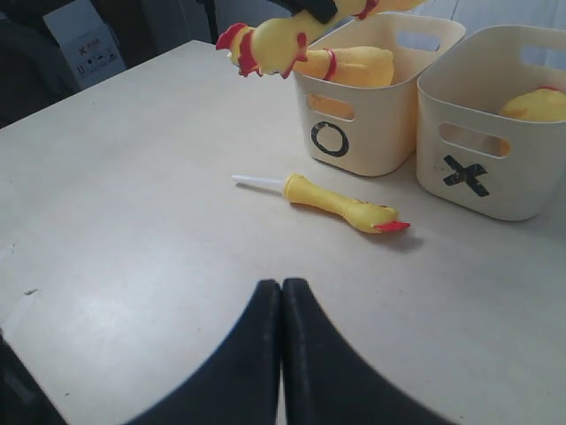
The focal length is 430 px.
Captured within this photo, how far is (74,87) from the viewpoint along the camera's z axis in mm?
1748

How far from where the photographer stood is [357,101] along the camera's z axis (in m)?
0.533

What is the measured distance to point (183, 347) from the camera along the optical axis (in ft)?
1.456

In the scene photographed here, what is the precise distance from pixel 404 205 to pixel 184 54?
0.745 m

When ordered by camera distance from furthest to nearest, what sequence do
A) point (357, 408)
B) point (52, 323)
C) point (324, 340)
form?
point (52, 323) → point (324, 340) → point (357, 408)

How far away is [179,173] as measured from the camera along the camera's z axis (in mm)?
683

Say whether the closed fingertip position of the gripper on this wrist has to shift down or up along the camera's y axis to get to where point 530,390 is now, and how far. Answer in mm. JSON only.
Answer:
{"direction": "down", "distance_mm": 134}

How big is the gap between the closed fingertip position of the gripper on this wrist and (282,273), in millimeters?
386

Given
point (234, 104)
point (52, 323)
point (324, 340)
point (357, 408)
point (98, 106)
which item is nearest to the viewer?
point (357, 408)

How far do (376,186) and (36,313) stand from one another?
44.7cm

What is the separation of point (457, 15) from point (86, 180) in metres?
0.715

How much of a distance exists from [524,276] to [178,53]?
0.923 metres

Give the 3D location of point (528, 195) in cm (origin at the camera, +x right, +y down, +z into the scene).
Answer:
(27.2, 0.1, 48.5)

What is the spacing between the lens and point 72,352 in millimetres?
456

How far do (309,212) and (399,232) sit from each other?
118mm

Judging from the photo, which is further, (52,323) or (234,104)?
(234,104)

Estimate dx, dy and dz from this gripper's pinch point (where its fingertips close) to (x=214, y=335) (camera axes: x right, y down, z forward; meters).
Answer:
(-0.068, 0.113, 0.330)

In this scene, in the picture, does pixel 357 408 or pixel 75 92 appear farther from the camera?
pixel 75 92

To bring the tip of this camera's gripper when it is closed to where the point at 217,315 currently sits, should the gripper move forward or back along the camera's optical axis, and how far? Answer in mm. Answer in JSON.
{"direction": "forward", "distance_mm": 348}

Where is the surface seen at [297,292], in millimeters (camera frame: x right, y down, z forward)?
(4, 24, 105)

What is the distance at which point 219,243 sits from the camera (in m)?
0.553

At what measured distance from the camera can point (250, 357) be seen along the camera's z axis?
78 mm

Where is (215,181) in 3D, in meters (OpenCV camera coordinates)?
(-0.100, -0.018, 0.655)

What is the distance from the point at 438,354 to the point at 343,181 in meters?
0.276

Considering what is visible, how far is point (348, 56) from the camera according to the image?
592 mm

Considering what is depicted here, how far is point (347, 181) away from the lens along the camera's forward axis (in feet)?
2.026

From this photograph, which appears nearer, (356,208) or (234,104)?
(356,208)
